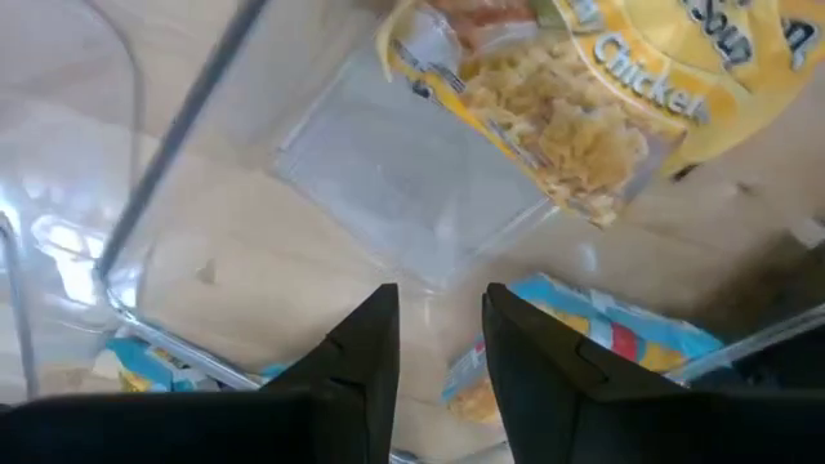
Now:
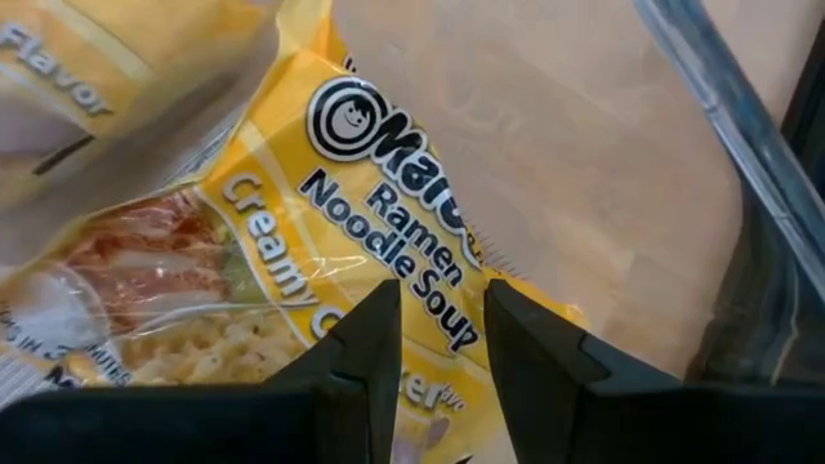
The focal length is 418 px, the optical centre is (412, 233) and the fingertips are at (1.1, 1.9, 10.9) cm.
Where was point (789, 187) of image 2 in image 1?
out of view
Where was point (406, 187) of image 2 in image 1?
out of view
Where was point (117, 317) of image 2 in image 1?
[464, 42]
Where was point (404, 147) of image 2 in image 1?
out of view
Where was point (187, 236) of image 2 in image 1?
out of view
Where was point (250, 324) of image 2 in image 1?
[546, 48]
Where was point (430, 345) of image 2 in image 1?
[699, 65]
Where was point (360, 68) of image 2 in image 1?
out of view
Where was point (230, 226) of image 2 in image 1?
out of view
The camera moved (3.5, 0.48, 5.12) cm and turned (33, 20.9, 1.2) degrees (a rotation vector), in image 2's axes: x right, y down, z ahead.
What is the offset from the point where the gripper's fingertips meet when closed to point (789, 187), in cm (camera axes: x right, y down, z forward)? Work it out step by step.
Same point in image 1: out of view, so can't triangulate
Estimated depth ≈ 19.6 cm
Right of the camera ≈ 17.9 cm
Down from the camera ≈ -2.2 cm
Offset = (right, down, depth) - fingertips = (17.9, -2.2, 19.6) - (1.1, 1.9, 10.9) = (16.8, -4.1, 8.7) cm
Between the fingers? no
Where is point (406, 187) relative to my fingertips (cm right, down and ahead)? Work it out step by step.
Same point in image 1: out of view, so can't triangulate
Estimated depth ≈ 11.2 cm
Right of the camera = (x - centre x) * depth / focal length = (406 - 412) * 11.2 / 418 = -0.2 cm
Down from the camera = (y - centre y) * depth / focal length = (187 - 233) * 11.2 / 418 = -1.2 cm
Offset = (right, down, depth) - fingertips = (-0.2, -1.2, 11.2) - (1.1, 1.9, 10.9) = (-1.3, -3.1, 0.3) cm
Between the fingers? no
